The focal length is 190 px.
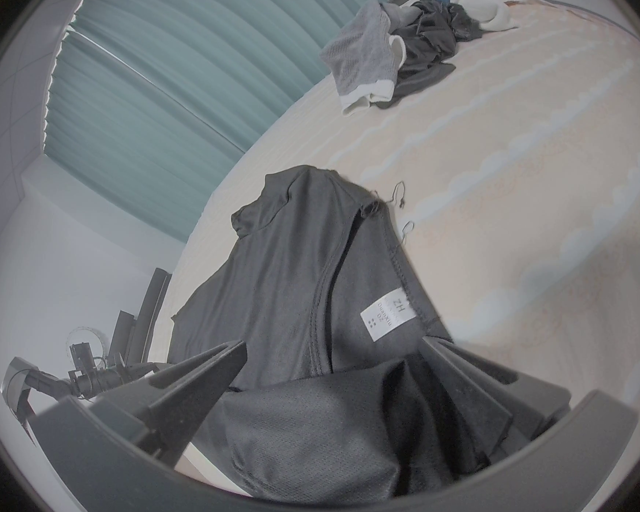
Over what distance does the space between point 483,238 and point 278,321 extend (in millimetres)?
167

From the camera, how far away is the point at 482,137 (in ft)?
0.34

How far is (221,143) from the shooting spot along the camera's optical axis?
128.9 centimetres

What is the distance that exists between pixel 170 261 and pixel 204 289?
7.665 ft

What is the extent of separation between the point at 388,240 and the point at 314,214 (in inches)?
3.75

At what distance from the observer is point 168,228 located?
1.99m

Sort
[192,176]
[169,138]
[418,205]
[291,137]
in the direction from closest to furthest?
[418,205] < [291,137] < [169,138] < [192,176]

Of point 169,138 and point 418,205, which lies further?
point 169,138

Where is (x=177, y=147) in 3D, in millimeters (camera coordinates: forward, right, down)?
(1233, -1222, -900)

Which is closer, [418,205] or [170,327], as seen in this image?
[418,205]

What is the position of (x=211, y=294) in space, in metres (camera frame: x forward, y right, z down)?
(0.308, -0.192, 0.070)

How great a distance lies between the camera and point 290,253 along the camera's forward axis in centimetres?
19.1

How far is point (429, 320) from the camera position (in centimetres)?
8.7

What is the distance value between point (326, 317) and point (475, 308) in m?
0.09

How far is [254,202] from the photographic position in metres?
0.34

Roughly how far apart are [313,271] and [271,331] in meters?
0.07

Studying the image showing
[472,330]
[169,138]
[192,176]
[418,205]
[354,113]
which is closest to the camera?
[472,330]

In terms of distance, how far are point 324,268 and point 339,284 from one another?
0.02m

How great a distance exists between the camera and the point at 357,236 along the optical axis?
14.7 centimetres

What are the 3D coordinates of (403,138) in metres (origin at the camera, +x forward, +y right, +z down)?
(0.163, 0.085, -0.120)

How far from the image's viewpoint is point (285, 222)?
22.8cm

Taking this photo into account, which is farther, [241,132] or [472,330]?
[241,132]

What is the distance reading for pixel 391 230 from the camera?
12.7 cm
